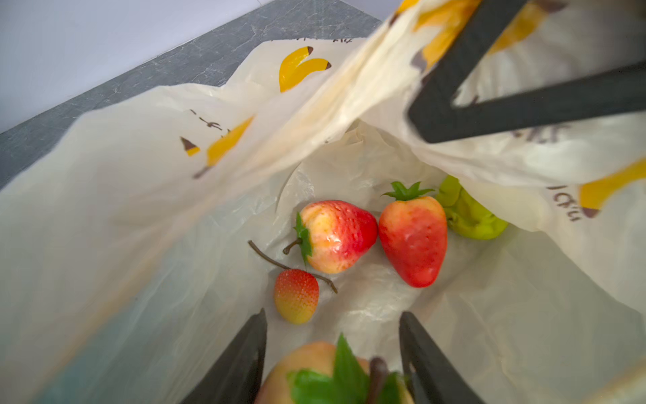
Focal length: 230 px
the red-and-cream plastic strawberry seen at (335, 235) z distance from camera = 17 cm
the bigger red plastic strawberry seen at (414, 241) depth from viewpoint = 19 cm
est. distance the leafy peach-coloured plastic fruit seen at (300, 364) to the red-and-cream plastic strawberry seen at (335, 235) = 11 cm
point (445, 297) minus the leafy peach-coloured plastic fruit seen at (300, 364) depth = 13 cm
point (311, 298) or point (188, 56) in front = Point (311, 298)
